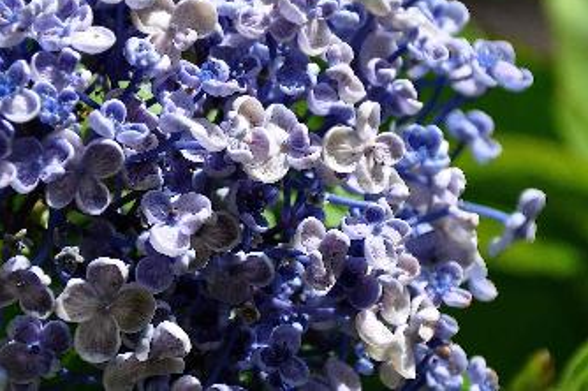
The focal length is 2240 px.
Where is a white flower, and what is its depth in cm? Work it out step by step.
Position in the image: (396, 331)
Edges: (386, 384), (405, 287)
Apparent span = √((405 - 386)² + (384 - 287)²) = 99 px
Physical span ≈ 2.3 cm
Depth = focal length · physical span / apparent span = 2240 · 2.3 / 99 = 52.0 cm
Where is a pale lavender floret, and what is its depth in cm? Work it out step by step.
Position in the image: (104, 309)
Edges: (87, 360), (120, 261)
Apparent span = √((120 - 87)² + (360 - 261)²) = 104 px
Physical span ≈ 2.3 cm
Depth = focal length · physical span / apparent span = 2240 · 2.3 / 104 = 49.5 cm
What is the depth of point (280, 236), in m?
0.530
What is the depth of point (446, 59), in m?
0.562
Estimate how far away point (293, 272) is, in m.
0.517
